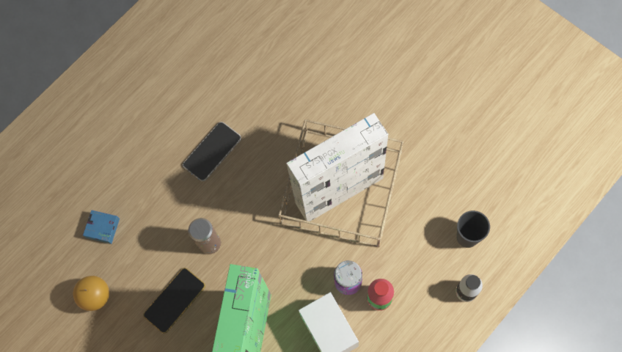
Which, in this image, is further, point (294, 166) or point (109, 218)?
point (109, 218)

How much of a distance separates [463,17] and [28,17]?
1.82 meters

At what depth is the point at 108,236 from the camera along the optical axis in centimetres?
193.6

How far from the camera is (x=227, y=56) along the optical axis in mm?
2091

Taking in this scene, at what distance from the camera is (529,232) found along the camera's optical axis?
1920 mm

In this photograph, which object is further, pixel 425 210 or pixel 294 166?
pixel 425 210

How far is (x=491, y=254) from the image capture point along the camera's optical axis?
6.262 feet

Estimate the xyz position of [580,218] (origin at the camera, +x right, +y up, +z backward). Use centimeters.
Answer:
(61.6, -9.8, -192.5)

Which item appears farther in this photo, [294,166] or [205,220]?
[205,220]

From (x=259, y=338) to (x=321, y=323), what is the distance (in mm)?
140

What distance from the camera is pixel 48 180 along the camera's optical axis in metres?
2.01

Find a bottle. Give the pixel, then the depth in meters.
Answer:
(469, 287), 1.777 meters

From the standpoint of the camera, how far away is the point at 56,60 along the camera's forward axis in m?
3.12

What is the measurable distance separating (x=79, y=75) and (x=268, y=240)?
0.64 metres

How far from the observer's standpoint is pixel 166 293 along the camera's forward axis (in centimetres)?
190.7

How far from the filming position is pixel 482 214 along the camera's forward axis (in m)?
1.83

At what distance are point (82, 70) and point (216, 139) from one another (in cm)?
39.5

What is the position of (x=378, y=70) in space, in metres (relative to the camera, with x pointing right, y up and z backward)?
(0.164, 0.260, -2.062)

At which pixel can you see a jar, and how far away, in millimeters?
(348,277), 1809 millimeters
